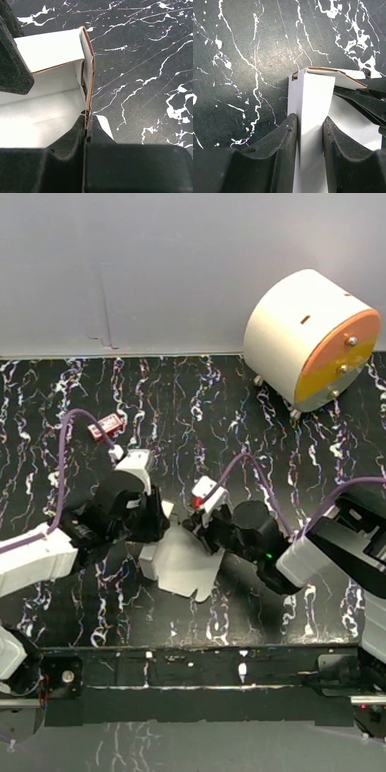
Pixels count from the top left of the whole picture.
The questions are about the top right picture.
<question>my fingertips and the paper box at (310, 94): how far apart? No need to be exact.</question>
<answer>Looks like 3 cm.</answer>
